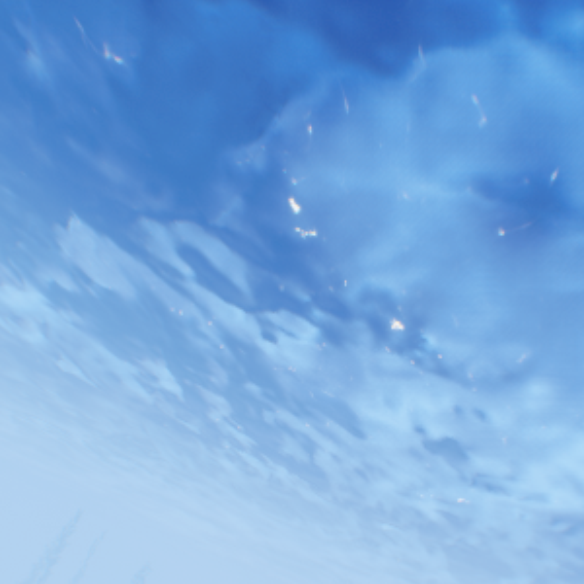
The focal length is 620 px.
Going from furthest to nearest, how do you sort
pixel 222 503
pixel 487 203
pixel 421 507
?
1. pixel 222 503
2. pixel 421 507
3. pixel 487 203

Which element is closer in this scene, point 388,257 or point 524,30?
point 524,30

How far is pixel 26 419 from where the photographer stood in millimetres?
44196

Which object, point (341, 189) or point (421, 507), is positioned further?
point (421, 507)

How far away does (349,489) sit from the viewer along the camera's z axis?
25.0 metres

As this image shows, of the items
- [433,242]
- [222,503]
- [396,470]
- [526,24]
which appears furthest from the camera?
[222,503]

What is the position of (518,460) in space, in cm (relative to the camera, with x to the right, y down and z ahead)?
(625, 464, 1611)

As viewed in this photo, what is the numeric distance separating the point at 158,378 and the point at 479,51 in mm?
18536

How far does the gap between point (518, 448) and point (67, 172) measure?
1272cm

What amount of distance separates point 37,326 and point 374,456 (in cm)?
1397

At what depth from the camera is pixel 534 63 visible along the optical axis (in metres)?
7.93

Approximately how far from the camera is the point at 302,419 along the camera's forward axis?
68.3 feet

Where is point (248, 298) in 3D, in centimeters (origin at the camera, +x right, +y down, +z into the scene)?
(-103, 30, 1579)

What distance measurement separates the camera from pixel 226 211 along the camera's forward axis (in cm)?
1328

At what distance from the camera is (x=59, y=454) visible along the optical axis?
170ft

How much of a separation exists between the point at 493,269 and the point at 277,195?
4.17m

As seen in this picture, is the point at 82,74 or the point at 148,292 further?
the point at 148,292

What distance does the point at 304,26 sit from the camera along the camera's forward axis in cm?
913

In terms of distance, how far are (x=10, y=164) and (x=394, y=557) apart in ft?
86.7

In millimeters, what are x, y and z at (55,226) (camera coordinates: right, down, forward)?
(-6046, -1469, 17419)

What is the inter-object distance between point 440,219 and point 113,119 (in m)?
6.36

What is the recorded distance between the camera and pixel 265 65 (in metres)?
9.96

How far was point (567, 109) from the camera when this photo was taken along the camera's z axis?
8.14m
